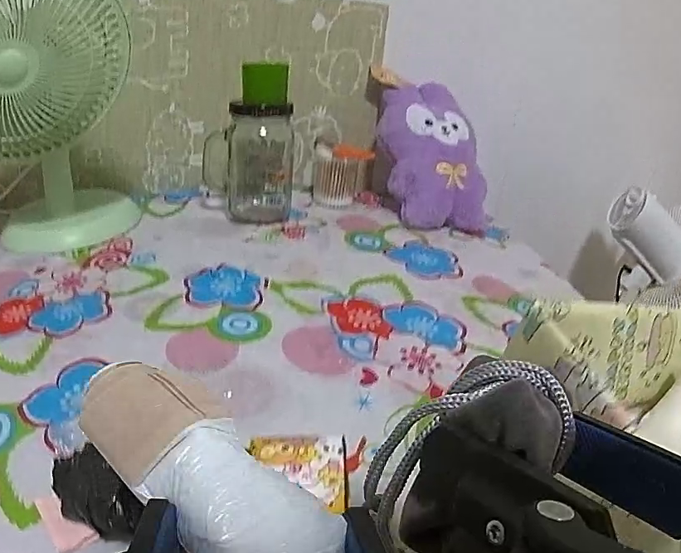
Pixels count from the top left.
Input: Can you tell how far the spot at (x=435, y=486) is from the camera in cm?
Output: approx. 10.9 centimeters
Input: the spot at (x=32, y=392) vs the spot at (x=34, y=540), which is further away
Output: the spot at (x=32, y=392)
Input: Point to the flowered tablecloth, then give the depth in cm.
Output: (x=216, y=336), 37.5 centimeters
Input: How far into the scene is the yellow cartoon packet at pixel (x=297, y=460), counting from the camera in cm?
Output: approx. 24.0 centimeters
